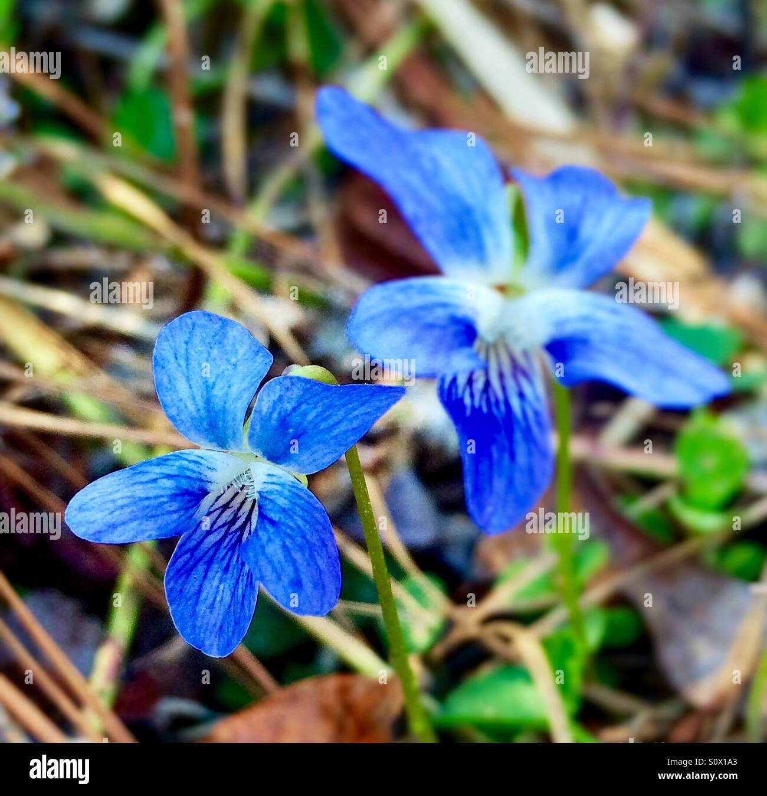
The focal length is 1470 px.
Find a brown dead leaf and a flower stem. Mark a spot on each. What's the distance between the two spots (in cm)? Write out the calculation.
Brown dead leaf: at (316, 714), depth ≈ 11.0 cm
Flower stem: at (389, 605), depth ≈ 9.8 cm
Gap across the image ≈ 1.1 cm
Depth gap = 11.0 - 9.8 = 1.2 cm
Straight-line distance = sqrt(gap across the image^2 + depth gap^2) = sqrt(1.1^2 + 1.2^2) = 1.6 cm
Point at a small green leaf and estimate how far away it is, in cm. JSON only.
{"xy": [495, 701], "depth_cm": 11.5}
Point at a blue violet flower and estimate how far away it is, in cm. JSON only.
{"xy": [504, 300], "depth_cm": 10.6}
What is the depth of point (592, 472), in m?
0.14
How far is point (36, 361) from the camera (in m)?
0.13
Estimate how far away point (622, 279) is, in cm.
15.3
